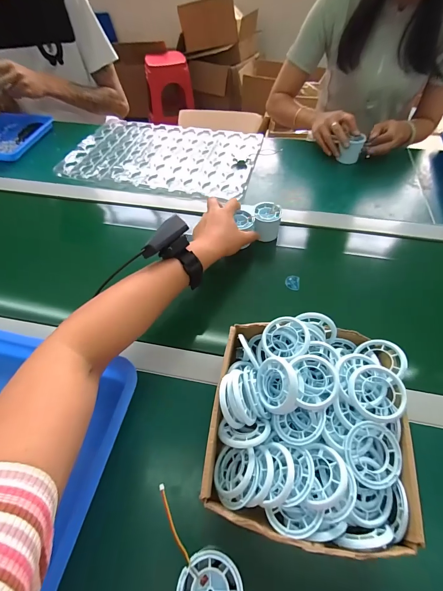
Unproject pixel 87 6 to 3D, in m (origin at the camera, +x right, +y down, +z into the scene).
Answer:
(-0.365, -0.786, 0.779)

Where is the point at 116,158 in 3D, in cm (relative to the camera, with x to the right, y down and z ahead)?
(-26.2, -34.2, 71.3)

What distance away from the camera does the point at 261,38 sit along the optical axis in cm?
208.7

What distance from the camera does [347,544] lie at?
251mm

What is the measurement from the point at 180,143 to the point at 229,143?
0.13 meters

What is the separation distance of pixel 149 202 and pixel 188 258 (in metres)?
0.31

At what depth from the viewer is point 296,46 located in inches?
29.48

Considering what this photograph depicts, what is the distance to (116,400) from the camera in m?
0.35

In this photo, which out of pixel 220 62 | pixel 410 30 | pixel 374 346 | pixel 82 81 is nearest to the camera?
pixel 374 346

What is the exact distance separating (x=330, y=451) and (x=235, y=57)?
8.030 ft

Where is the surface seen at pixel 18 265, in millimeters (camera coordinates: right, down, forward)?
(-1094, -163, 1543)

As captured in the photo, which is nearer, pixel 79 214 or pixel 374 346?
pixel 374 346

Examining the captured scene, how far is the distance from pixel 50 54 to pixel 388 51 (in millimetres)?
922

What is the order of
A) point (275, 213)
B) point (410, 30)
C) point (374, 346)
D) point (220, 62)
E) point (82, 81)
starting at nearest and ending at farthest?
point (374, 346) → point (275, 213) → point (410, 30) → point (82, 81) → point (220, 62)

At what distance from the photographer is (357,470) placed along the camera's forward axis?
0.27 m

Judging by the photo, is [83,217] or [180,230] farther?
[83,217]

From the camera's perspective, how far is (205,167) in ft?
2.22

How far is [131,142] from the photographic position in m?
0.76

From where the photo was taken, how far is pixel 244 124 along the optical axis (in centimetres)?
152.9

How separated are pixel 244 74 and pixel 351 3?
1428mm

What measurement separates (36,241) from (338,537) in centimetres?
179.6

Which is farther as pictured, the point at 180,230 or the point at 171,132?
the point at 171,132

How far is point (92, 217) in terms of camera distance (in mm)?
1737
